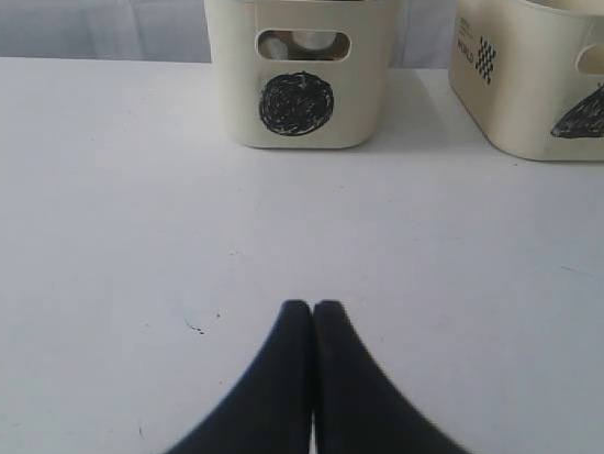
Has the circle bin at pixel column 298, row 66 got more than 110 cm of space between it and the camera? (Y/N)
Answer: N
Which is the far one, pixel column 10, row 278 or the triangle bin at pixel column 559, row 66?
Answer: triangle bin at pixel column 559, row 66
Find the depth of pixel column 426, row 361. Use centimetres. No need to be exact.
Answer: 32
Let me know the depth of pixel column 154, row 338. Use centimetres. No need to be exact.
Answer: 33
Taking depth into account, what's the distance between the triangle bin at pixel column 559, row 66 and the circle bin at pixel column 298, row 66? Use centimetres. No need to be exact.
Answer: 21
